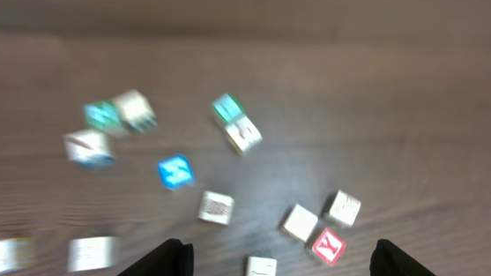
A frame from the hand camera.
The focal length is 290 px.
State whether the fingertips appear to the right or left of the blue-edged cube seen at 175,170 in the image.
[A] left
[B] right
[B]
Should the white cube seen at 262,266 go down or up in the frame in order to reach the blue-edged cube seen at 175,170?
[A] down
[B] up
[B]
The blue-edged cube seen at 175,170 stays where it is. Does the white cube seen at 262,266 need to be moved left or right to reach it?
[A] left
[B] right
[A]
